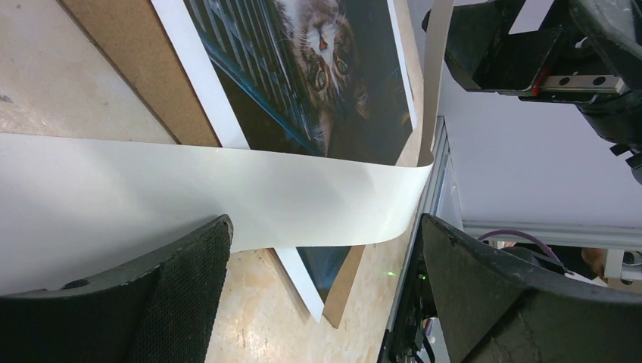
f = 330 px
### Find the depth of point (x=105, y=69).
108 mm

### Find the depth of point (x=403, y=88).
385 mm

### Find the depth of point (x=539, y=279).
76 mm

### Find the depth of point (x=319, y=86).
224 mm

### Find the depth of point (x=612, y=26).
149 mm

